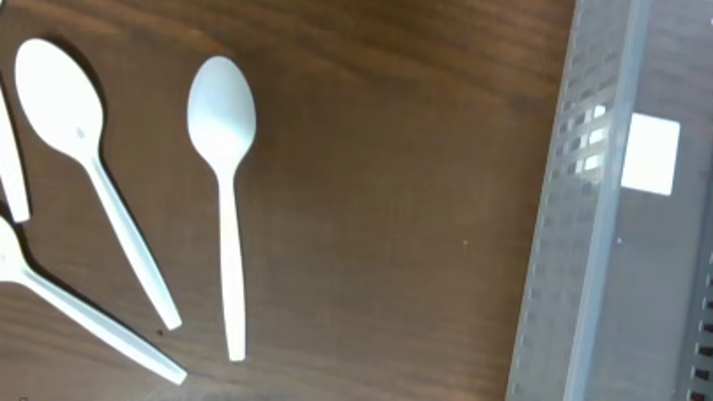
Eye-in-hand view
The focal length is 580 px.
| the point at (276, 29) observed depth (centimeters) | 33.0 |
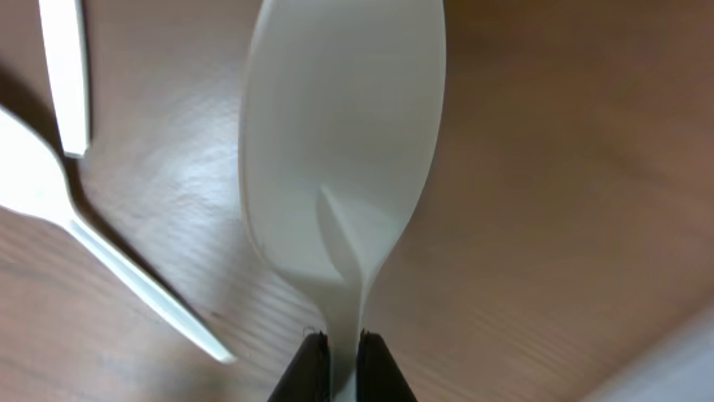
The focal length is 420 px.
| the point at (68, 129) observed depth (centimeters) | 15.6 |
